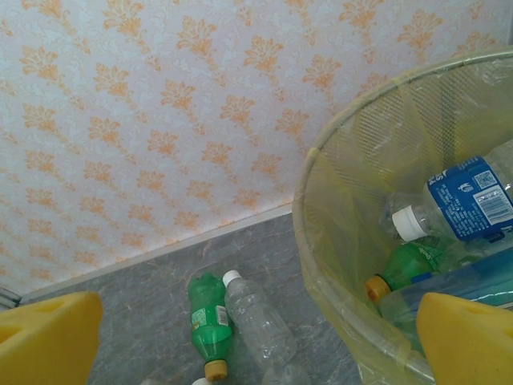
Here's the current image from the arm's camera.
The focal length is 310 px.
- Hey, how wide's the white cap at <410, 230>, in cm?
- 2.0 cm.
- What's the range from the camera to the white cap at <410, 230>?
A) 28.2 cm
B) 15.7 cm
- A
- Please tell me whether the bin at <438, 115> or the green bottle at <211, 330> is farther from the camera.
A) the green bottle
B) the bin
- A
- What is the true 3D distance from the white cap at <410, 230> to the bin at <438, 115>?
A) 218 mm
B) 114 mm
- B
